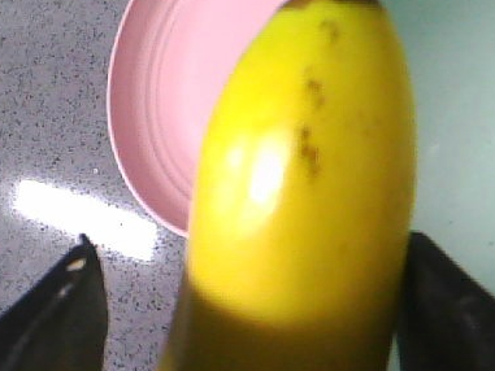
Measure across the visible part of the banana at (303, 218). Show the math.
Actual size ≈ 3.3 cm
Endpoints: (195, 193), (406, 243)
Size in pixels = √((406 - 195)² + (243 - 193)²) = 217 px
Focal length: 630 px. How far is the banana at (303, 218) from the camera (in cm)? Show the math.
Depth = focal length × actual size / size in pixels = 630 × 3.3 / 217 = 9.6 cm
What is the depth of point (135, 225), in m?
0.394
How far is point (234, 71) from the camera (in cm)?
10.2
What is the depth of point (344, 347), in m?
0.093
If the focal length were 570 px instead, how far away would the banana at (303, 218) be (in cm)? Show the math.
Depth = focal length × actual size / size in pixels = 570 × 3.3 / 217 = 8.7 cm
